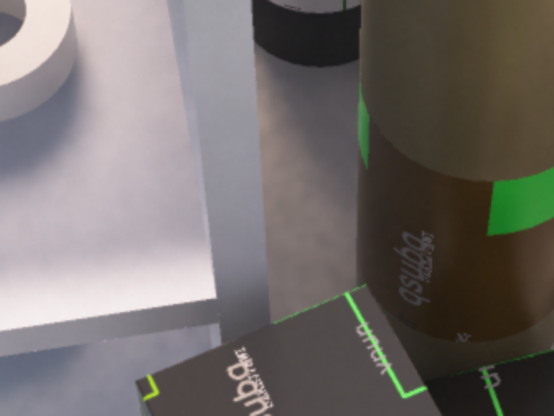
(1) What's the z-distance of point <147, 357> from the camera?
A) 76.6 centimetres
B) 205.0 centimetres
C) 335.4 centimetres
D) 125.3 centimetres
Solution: A
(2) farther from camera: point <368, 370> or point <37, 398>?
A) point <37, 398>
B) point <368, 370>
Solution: A
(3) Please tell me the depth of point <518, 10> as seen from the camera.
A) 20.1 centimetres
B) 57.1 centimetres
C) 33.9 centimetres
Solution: B
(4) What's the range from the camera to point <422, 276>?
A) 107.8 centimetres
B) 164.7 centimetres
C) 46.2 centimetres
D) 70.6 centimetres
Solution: D
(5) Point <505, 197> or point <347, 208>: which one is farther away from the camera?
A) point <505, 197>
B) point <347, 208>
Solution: B
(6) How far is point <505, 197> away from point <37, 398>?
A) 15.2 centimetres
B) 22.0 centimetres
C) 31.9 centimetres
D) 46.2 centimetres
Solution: B
